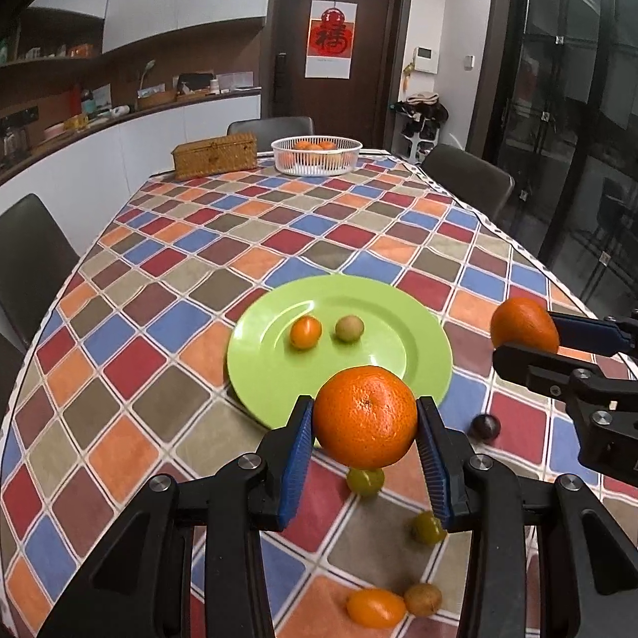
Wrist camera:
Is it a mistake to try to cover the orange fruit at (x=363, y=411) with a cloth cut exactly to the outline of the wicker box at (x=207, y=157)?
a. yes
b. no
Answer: b. no
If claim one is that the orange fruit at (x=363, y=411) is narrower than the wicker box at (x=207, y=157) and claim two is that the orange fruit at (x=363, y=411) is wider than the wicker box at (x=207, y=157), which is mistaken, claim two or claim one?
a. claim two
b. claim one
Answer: a. claim two
